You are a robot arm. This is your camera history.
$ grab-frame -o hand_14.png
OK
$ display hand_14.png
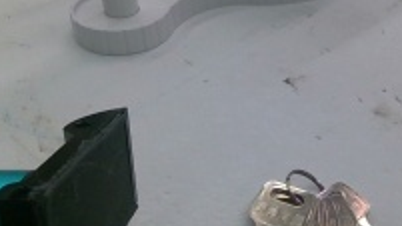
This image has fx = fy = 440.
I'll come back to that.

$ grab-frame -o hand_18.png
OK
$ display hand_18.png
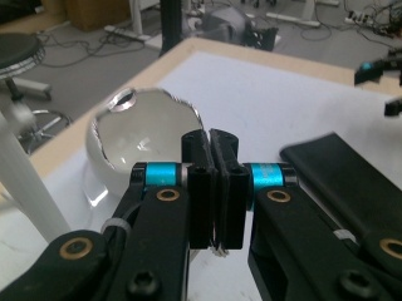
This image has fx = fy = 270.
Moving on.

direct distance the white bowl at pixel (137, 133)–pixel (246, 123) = 20.3cm
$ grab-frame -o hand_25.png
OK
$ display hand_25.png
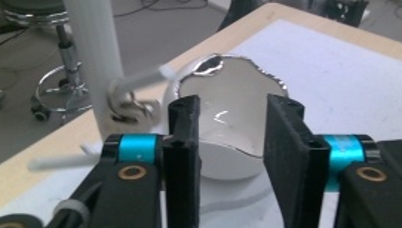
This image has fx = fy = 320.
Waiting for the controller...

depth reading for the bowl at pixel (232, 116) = 34.7cm
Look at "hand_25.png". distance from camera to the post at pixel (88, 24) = 15.3cm
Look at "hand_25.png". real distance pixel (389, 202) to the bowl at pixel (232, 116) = 28.5cm
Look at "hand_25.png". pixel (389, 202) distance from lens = 6.2cm
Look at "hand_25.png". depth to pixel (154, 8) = 219.9cm
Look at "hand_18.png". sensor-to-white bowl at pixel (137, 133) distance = 31.9cm
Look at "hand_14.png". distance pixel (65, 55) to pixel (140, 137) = 8.4cm
